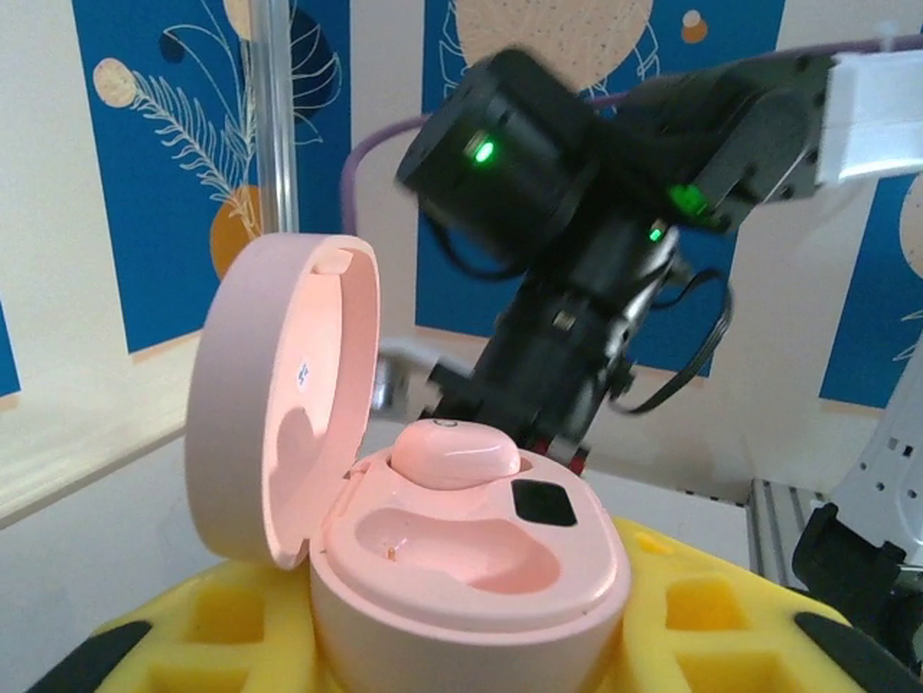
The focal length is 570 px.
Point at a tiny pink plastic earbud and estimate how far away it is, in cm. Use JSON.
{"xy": [443, 455], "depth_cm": 8.5}
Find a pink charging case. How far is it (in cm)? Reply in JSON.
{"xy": [411, 583], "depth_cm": 5.8}
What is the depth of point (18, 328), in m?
0.574
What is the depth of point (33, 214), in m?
0.571
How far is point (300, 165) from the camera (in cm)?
86.0
